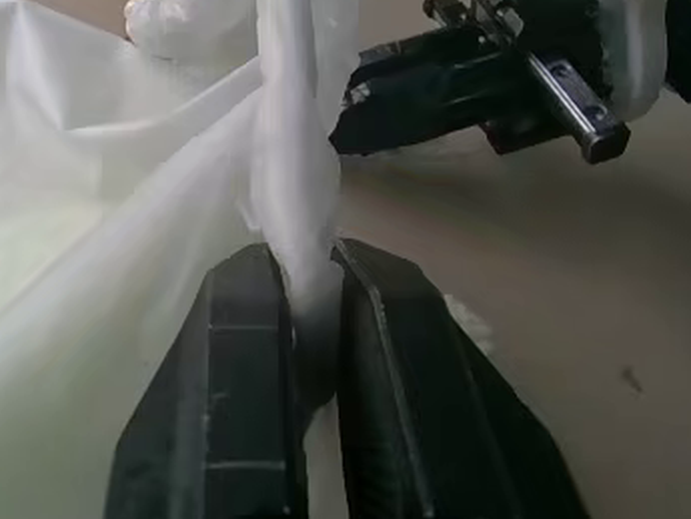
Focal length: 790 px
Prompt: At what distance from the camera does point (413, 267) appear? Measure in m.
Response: About 0.086m.

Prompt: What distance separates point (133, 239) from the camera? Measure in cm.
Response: Around 10.1cm.

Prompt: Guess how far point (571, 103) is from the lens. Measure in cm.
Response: That's 22.5cm.

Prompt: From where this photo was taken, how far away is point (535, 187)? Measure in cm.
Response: Close to 28.0cm.

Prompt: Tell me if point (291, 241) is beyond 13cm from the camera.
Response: No.

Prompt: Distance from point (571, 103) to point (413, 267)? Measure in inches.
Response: They're about 6.1in apart.

